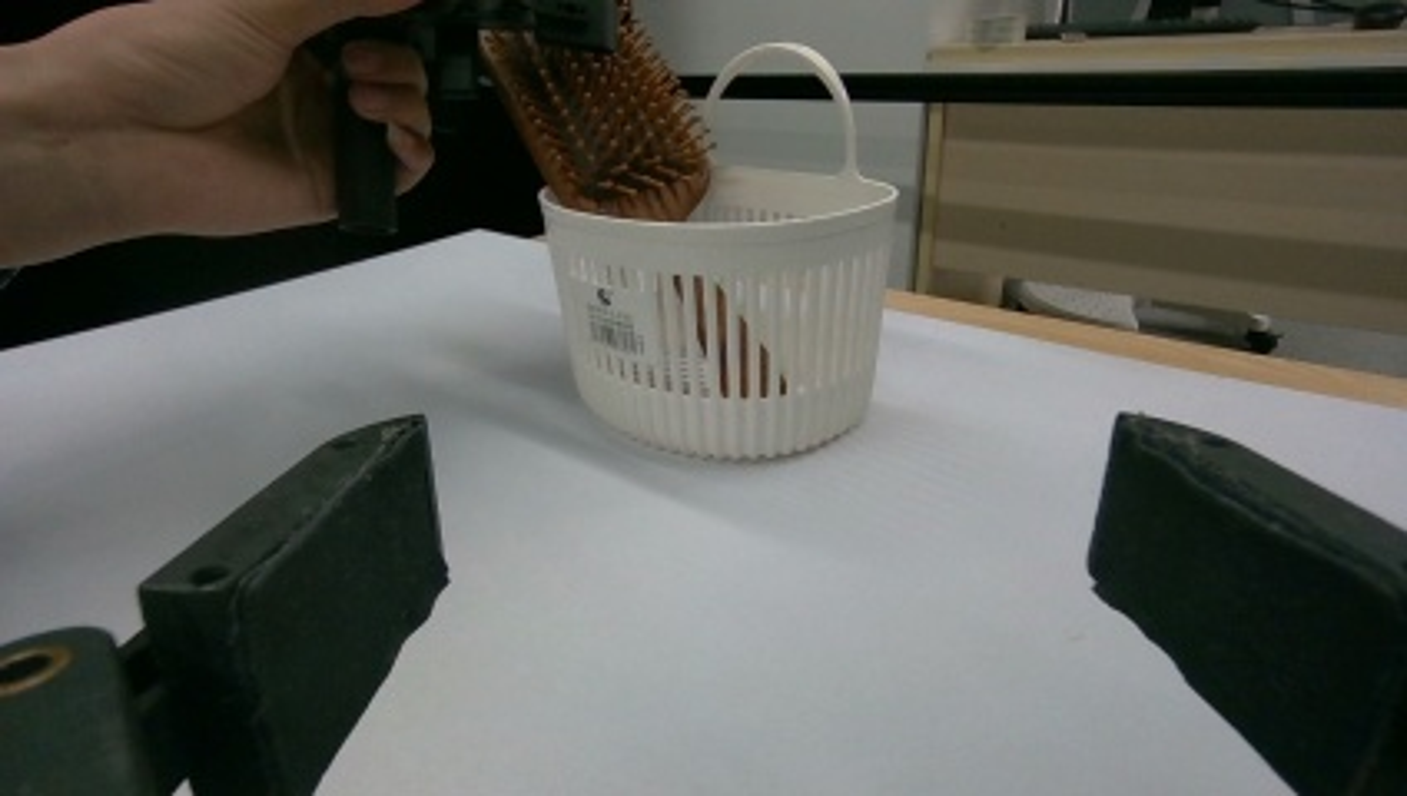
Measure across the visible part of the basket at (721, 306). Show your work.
Actual size ≈ 15.4 cm
Opposite edges: (572, 353), (895, 191)
Size in the image = √((895 − 572)² + (353 − 191)²) = 361 px
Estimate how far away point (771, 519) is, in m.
0.27
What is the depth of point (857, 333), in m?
0.29
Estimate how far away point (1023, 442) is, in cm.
30.7
